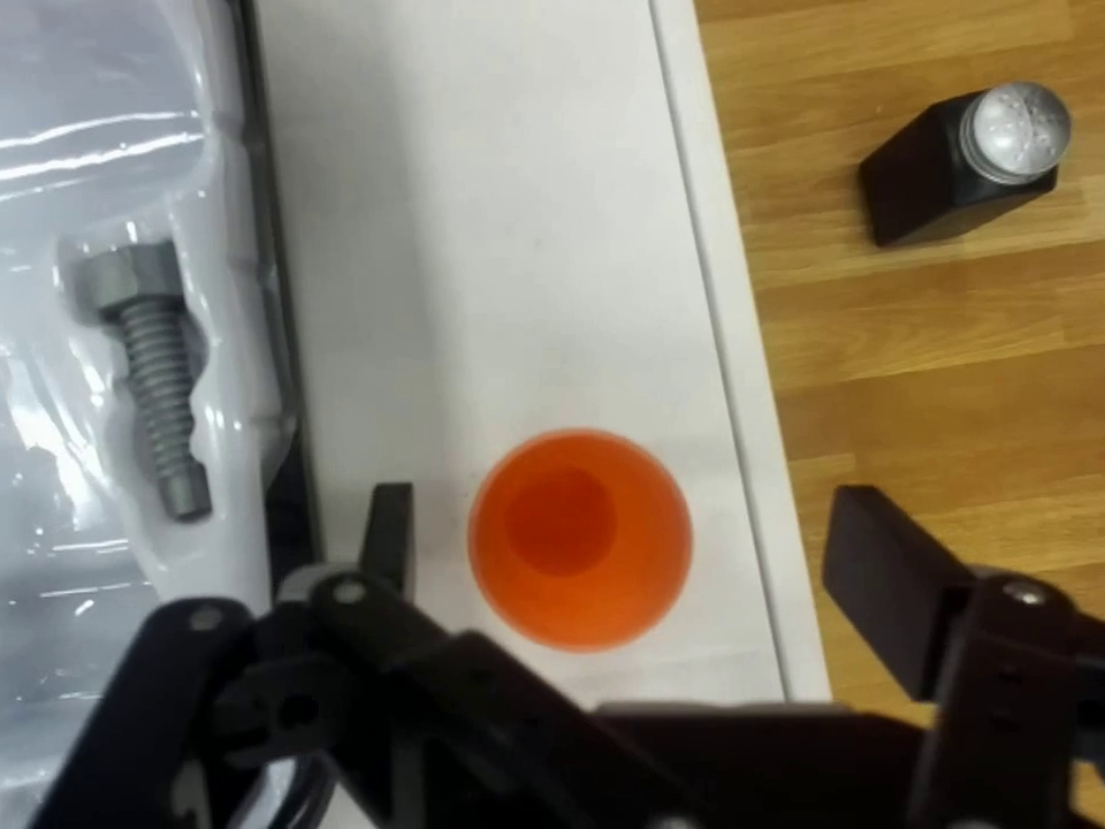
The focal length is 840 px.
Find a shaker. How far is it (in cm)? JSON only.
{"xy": [963, 162], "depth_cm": 26.3}
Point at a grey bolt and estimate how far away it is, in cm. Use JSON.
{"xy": [154, 362], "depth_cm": 16.4}
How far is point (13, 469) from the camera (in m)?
0.20
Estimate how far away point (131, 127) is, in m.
0.19
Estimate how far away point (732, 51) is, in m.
0.32
